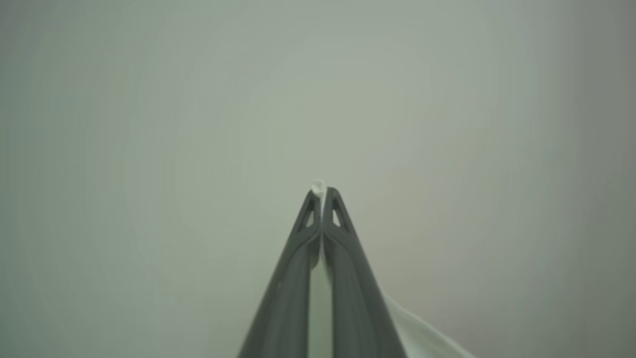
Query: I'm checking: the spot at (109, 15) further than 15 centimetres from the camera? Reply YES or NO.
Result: YES
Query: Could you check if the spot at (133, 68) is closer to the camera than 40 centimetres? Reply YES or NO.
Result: YES
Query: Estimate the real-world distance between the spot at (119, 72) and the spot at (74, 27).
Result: About 6.8 centimetres
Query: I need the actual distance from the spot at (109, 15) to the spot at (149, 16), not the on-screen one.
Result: About 4.4 centimetres
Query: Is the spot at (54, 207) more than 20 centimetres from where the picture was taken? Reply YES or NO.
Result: YES
